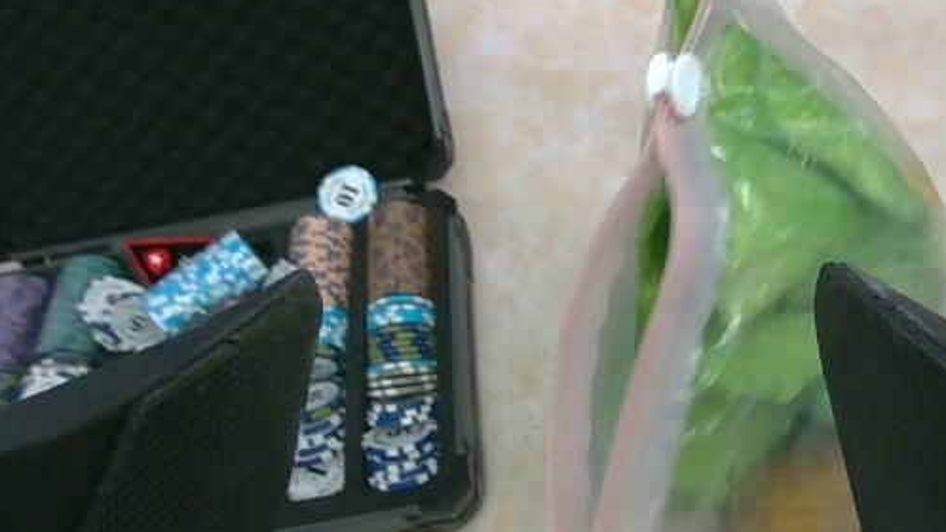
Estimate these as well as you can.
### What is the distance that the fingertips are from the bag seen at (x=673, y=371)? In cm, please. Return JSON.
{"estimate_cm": 4}

